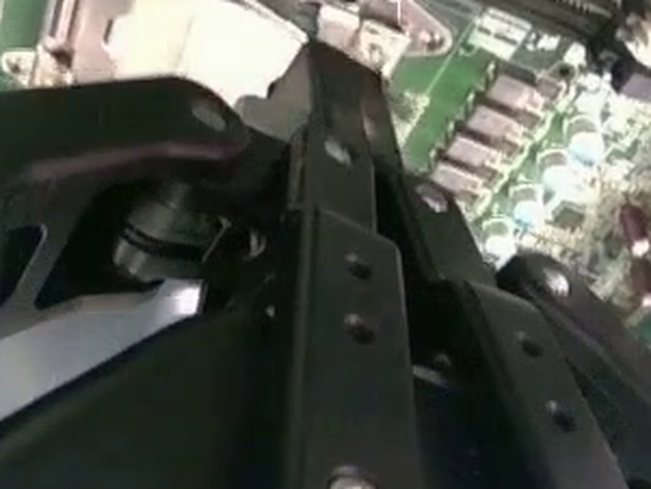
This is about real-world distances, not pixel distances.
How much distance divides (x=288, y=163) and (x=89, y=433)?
5.7 cm

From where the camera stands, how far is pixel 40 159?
88mm

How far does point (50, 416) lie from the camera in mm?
69

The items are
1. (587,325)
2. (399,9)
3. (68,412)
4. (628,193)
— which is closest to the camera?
(68,412)

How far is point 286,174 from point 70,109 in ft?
0.10

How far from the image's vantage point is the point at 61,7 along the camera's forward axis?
200 mm

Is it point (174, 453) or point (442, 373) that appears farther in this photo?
point (442, 373)

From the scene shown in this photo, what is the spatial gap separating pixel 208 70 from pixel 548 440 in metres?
0.15

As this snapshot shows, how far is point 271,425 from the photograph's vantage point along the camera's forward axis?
7.3 cm

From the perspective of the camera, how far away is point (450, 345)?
0.331ft

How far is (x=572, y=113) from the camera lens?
0.702 feet

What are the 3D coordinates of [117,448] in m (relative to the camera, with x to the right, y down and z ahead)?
(-0.016, 0.016, 0.069)

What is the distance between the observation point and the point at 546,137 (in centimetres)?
22.1

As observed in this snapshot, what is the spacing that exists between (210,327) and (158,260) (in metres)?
0.03

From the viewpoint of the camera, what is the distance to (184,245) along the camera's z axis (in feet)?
0.36

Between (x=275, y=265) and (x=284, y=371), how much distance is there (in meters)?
0.02

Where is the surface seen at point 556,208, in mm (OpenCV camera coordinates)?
(63, -10, 238)

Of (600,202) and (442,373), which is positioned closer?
(442,373)

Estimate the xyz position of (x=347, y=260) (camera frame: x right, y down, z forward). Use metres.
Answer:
(0.002, 0.002, 0.093)

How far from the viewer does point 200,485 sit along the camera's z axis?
0.07 metres

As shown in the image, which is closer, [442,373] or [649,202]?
[442,373]

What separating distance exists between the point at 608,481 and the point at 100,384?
46 millimetres

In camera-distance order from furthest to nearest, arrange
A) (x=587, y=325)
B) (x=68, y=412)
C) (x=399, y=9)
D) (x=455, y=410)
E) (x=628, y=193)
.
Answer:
1. (x=628, y=193)
2. (x=399, y=9)
3. (x=587, y=325)
4. (x=455, y=410)
5. (x=68, y=412)
